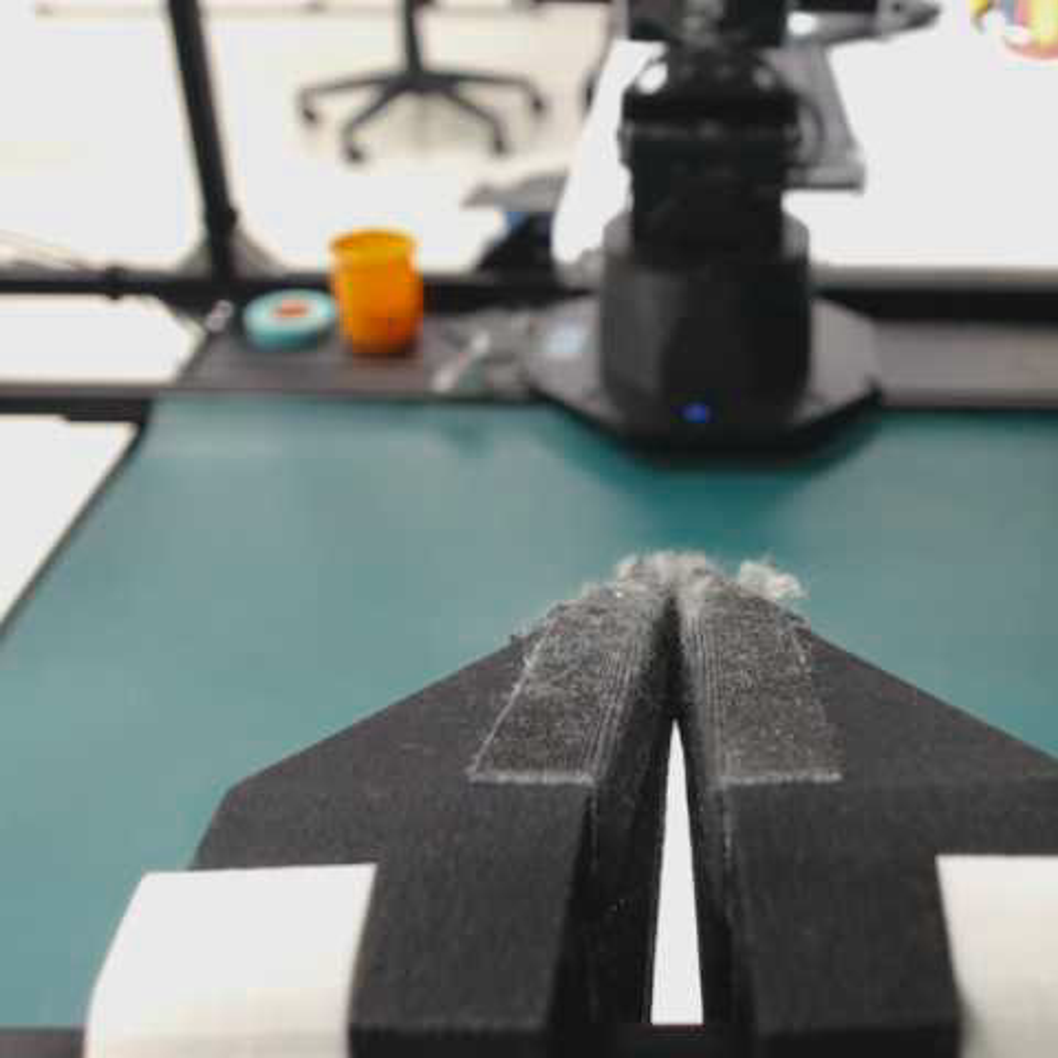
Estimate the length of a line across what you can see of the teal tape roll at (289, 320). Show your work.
Physical size ≈ 6.2 cm
Edge pixels: (241, 319), (336, 319)
Size in pixels = 336 - 241 = 95 px
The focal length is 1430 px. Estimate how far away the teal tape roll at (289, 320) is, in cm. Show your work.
Distance = focal length * physical size / size in pixels = 1430 * 6.2 / 95 = 93.3 cm
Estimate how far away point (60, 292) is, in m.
1.006
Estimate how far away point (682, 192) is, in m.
0.752
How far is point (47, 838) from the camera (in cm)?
53.5
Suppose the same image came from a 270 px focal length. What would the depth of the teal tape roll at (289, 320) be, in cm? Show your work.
Distance = focal length * physical size / size in pixels = 270 * 6.2 / 95 = 17.6 cm
